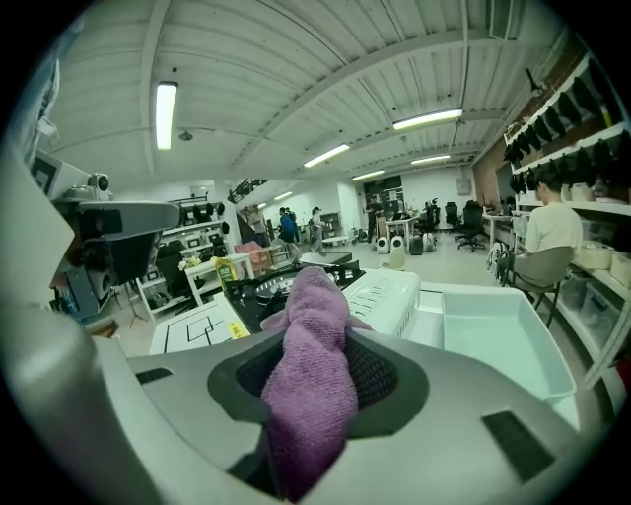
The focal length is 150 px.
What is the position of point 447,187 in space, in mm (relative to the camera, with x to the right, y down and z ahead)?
(4531, -2410, 4065)

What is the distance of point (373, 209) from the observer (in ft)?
14.240

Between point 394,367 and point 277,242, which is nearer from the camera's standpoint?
point 394,367

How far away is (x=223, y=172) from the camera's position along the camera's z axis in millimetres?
3099

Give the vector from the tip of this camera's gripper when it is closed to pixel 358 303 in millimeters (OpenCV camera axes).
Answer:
(58, 10, 82)

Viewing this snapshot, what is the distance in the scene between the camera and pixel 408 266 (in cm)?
246.5

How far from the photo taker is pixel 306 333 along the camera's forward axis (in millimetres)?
76

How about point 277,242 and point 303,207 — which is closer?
point 277,242

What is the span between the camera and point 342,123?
2.370 metres

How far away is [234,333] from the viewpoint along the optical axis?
157mm

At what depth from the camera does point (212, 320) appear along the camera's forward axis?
1.103 ft

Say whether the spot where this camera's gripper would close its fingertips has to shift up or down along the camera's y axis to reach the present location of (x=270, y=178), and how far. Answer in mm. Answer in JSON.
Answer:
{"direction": "up", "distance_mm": 2418}

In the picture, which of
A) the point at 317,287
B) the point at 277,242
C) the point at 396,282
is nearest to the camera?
the point at 317,287

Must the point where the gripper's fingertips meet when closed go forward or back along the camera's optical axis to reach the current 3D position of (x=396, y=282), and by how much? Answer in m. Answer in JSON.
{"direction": "forward", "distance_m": 0.112}

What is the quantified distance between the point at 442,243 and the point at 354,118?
12.424 feet

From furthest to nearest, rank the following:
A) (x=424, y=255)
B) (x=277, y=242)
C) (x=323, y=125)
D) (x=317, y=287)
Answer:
(x=277, y=242) > (x=424, y=255) > (x=323, y=125) > (x=317, y=287)

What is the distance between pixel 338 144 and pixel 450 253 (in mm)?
3671

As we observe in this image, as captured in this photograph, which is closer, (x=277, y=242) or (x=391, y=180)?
(x=277, y=242)

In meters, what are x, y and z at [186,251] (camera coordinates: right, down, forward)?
(-2.478, -0.083, 2.231)

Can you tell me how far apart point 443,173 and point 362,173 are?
2990 mm

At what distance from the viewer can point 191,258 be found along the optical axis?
5.387ft

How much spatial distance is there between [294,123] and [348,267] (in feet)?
10.285

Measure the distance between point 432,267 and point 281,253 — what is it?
3.212 meters

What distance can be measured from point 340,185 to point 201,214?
13.655 ft

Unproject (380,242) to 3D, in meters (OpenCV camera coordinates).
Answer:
(1.501, -0.332, 3.548)

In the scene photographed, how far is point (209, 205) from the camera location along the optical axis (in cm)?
249.6

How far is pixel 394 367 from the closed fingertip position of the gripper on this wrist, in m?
0.064
